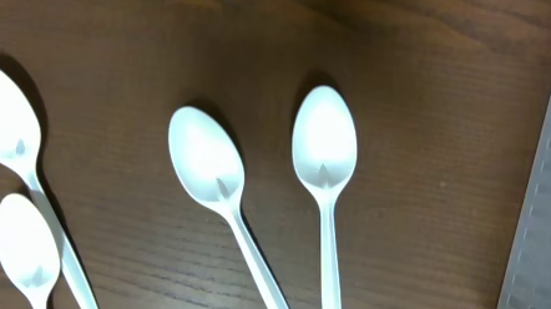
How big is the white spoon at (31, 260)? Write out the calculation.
True span: about 6.2 cm
Opposite edges: (2, 201), (49, 294)
Span in the image = sqrt((49 - 2)^2 + (294 - 201)^2) = 104 px
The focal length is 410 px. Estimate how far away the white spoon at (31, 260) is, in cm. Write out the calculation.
Depth = focal length * true span / span in the image = 410 * 6.2 / 104 = 24.4 cm
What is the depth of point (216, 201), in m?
0.235
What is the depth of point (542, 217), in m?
0.225
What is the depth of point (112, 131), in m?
0.242
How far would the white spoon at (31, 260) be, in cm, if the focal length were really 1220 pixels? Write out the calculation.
Depth = focal length * true span / span in the image = 1220 * 6.2 / 104 = 72.7 cm
